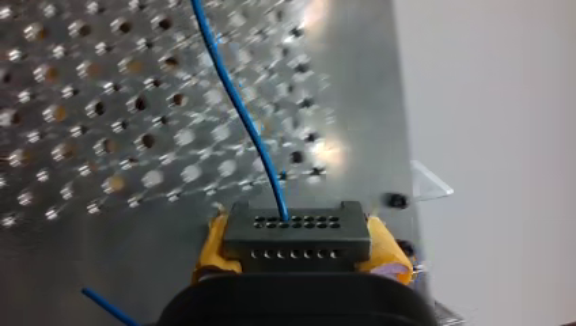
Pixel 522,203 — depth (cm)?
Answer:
Estimated at 28.8 centimetres.
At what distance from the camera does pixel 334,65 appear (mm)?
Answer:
The depth is 235 millimetres.
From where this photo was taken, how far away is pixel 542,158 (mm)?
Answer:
About 288 millimetres.
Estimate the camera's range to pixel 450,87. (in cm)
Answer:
Its depth is about 26.5 centimetres.
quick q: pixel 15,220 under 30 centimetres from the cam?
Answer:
Yep
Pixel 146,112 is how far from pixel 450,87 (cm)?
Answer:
I get 18.7 centimetres.
